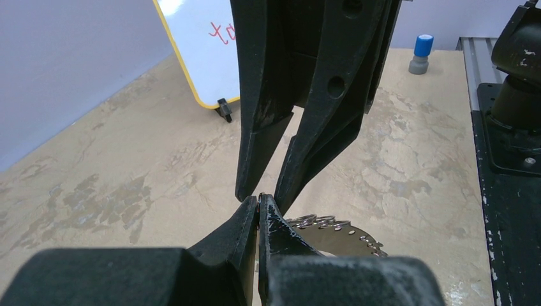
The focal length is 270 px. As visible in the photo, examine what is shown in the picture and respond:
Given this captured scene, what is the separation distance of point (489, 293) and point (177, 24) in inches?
20.63

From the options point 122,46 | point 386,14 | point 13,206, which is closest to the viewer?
point 386,14

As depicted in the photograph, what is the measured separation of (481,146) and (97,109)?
69.2 cm

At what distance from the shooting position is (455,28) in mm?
570

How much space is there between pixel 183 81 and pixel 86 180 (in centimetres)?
29.9

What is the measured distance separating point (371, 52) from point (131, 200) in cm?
36.6

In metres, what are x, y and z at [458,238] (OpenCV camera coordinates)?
(0.188, 0.085, 0.277)

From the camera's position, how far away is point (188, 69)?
451 millimetres

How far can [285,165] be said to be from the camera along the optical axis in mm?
144

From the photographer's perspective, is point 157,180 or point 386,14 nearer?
point 386,14

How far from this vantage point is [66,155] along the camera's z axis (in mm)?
474

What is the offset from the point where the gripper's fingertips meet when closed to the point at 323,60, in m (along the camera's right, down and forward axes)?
(0.028, -0.065, -0.033)

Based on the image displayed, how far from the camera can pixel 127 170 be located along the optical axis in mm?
422

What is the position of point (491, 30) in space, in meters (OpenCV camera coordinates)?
(0.440, -0.254, 0.550)

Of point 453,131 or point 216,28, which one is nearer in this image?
point 453,131

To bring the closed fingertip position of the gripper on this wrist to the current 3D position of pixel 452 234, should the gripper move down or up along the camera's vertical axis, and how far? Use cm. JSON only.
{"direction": "down", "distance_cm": 5.6}

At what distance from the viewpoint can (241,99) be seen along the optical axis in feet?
0.472

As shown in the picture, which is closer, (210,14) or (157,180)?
(157,180)

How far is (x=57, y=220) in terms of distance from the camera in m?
0.367

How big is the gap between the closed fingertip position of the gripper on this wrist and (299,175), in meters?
0.026

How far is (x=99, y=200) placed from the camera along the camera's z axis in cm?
38.4

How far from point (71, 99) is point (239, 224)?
65.6 centimetres

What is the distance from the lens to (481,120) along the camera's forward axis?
0.392 m

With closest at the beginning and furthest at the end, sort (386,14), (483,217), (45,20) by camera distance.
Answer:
1. (386,14)
2. (483,217)
3. (45,20)

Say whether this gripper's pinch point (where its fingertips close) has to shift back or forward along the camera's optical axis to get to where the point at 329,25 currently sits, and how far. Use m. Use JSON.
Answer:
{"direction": "back", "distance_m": 0.041}

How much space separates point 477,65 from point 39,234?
74.8 cm

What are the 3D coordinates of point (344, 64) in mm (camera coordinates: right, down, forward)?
(29, -37, 111)
